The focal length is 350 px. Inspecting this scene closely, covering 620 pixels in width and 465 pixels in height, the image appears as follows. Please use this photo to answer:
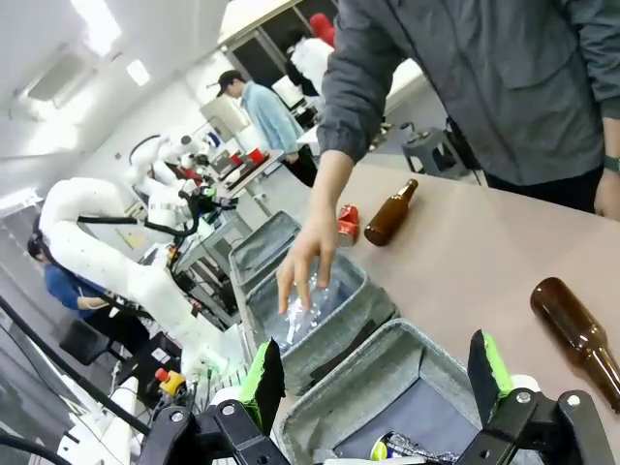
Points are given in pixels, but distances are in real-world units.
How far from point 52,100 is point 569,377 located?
3905mm

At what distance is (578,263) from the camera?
0.37 meters

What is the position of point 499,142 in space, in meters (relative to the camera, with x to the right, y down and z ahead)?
(0.346, -0.179, 0.549)

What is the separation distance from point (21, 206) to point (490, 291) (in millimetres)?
5133

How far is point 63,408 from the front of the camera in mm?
2749

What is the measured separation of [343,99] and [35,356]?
1132 mm

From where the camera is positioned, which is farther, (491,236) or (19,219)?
(19,219)

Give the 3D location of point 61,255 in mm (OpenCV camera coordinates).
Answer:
(-649, 32, 788)

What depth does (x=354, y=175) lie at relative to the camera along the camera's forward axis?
1.13 meters

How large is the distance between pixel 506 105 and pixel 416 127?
2.00 m

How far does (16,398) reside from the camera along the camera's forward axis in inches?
88.39

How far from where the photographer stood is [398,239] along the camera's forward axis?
2.300ft

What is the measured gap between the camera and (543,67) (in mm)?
377

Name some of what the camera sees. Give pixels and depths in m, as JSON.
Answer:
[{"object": "Can basket", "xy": [330, 397], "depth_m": 0.436}]

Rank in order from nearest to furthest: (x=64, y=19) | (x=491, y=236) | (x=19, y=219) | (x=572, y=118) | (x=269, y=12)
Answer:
(x=572, y=118) < (x=491, y=236) < (x=64, y=19) < (x=19, y=219) < (x=269, y=12)

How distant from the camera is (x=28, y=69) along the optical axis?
1.86 metres

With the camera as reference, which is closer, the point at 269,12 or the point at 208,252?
the point at 208,252

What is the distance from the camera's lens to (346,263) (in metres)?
0.61
